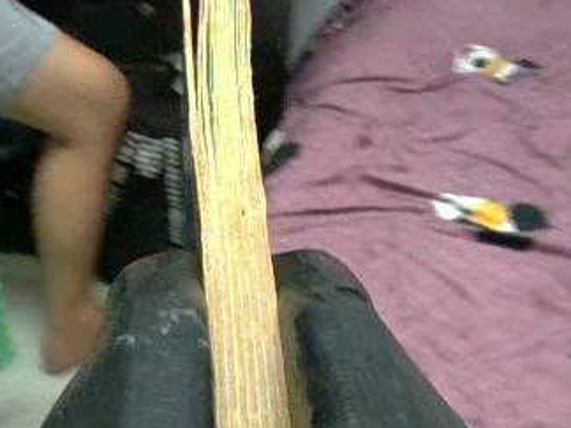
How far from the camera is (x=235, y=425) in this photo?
0.234 ft

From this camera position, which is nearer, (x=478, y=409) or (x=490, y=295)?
(x=478, y=409)

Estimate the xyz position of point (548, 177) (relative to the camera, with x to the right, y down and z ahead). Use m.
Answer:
(0.311, -0.043, 0.908)

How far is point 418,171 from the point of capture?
0.903 m

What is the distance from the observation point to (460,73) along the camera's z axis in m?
1.160

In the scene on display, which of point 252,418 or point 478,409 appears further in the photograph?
point 478,409

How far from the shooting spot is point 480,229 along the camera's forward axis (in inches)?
31.49

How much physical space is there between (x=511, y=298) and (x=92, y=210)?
59.9 centimetres

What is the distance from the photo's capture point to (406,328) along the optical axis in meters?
0.661

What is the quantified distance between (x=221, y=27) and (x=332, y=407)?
0.218 ft

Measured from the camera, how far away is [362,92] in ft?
3.592

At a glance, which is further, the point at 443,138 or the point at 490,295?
the point at 443,138

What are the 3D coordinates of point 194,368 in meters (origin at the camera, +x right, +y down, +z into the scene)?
(-0.008, 0.014, 0.066)

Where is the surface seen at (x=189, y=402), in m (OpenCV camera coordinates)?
(-0.008, 0.017, 0.062)

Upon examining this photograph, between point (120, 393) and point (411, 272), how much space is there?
0.688 meters

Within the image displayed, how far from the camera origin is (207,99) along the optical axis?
10.2 centimetres

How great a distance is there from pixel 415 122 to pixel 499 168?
0.145 metres

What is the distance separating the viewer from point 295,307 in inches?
2.94

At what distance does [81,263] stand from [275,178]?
353 mm

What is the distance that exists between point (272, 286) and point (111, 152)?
0.990m

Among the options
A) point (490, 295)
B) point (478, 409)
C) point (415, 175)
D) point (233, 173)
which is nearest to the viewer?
point (233, 173)

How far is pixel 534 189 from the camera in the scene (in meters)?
0.884

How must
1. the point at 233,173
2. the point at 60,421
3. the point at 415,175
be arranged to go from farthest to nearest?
the point at 415,175
the point at 233,173
the point at 60,421
